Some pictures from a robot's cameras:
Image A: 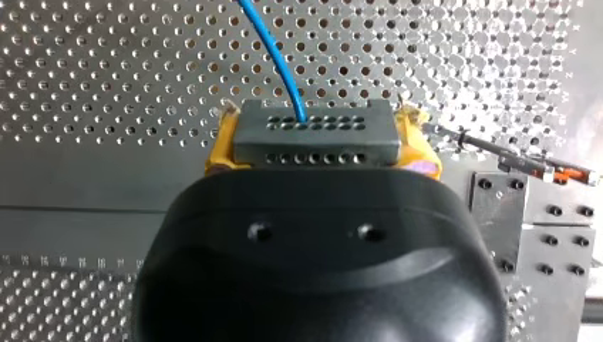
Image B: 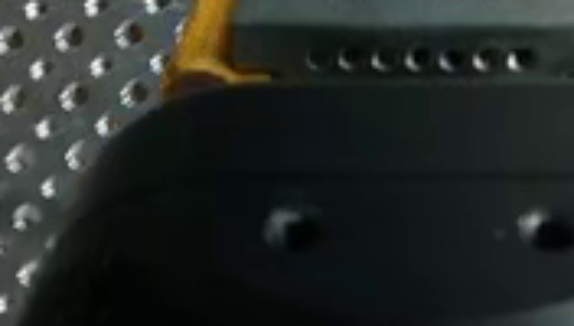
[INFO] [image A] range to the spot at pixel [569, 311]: 434 millimetres.
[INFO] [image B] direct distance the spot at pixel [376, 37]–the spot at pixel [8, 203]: 256 millimetres.
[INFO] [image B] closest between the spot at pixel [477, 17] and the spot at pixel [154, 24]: The spot at pixel [477, 17].
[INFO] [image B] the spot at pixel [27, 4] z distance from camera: 335 millimetres.
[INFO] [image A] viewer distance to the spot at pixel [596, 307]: 466 millimetres.
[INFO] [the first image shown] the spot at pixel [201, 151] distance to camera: 409 millimetres.
